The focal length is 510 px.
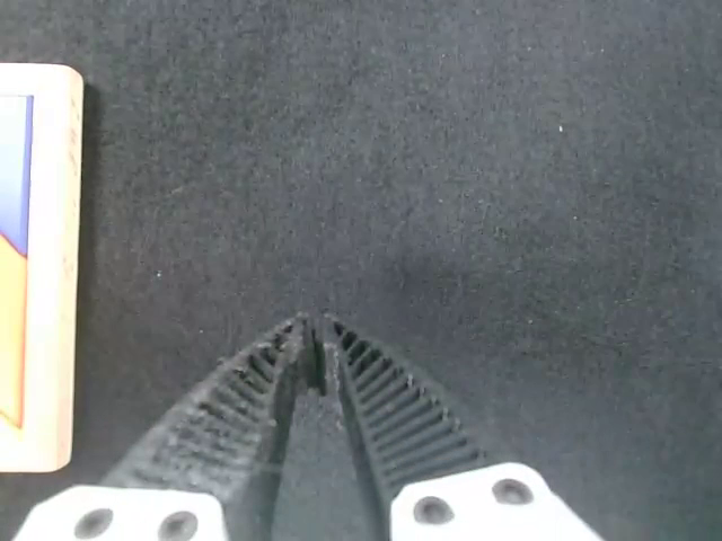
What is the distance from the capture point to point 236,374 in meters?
0.10

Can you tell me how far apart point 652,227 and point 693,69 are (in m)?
0.05

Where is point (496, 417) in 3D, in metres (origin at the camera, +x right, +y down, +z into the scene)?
(0.039, 0.045, 0.157)

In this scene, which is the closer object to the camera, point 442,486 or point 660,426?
point 442,486

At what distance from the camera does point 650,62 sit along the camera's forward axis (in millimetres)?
166

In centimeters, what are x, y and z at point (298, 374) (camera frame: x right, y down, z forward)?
(-1.6, 2.4, 11.5)

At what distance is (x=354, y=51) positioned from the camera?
6.44 inches

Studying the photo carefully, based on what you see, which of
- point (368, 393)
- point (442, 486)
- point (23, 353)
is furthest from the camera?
point (23, 353)

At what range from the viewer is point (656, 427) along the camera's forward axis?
158mm

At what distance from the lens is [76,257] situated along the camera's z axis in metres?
0.16

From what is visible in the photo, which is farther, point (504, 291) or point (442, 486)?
point (504, 291)

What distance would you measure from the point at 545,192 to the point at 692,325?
6.2cm

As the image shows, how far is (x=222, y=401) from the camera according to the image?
0.10m

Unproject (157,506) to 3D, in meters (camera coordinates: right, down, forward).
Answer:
(-0.030, 0.033, 0.072)

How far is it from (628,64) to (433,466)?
148 millimetres

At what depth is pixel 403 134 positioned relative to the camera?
162 millimetres

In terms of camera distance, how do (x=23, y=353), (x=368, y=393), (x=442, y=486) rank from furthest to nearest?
(x=23, y=353), (x=368, y=393), (x=442, y=486)

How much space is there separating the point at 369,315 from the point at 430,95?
0.239ft

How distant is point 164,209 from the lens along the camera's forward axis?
159 mm

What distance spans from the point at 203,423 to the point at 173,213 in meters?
0.09

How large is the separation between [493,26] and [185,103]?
0.10m

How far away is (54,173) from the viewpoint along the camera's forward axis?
151 mm
